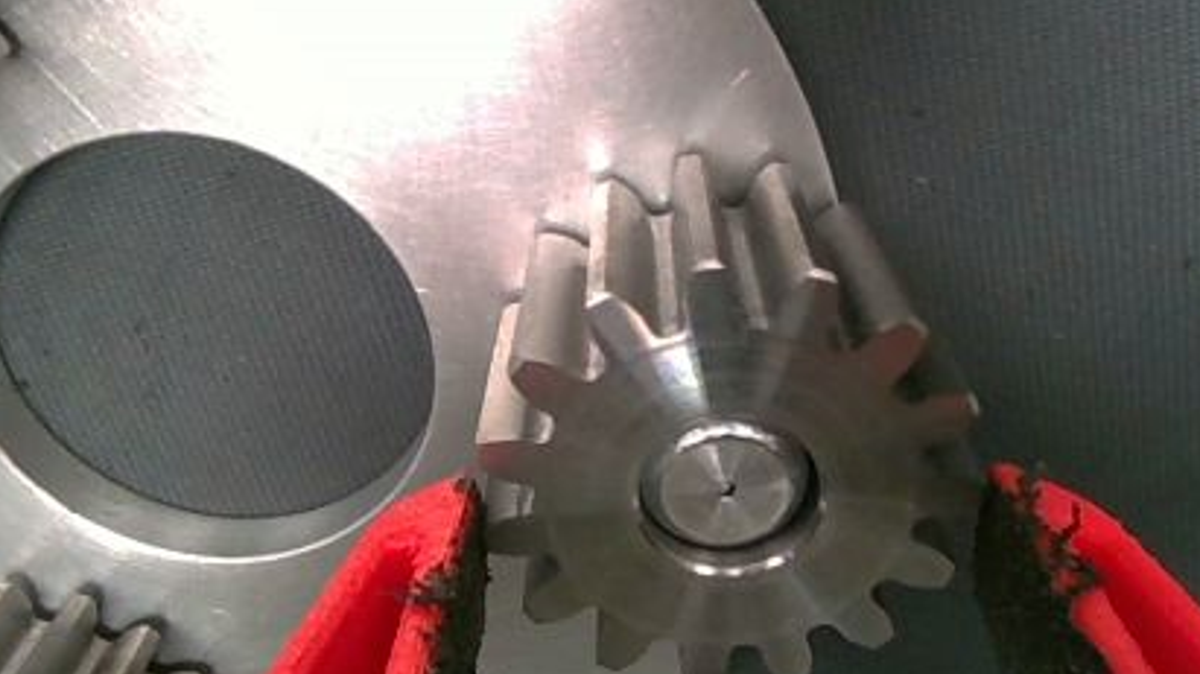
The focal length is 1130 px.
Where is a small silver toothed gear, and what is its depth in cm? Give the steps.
Position in the image: (716, 456)
Edges: (479, 439), (970, 397)
Size in pixels = √((970 − 479)² + (439 − 397)²) = 493 px
True size ≈ 3.9 cm
Depth = focal length × true size ÷ size in pixels = 1130 × 3.9 ÷ 493 = 8.9 cm
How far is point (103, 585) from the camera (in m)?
0.128
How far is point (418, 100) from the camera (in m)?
0.108
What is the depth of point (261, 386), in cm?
12.6
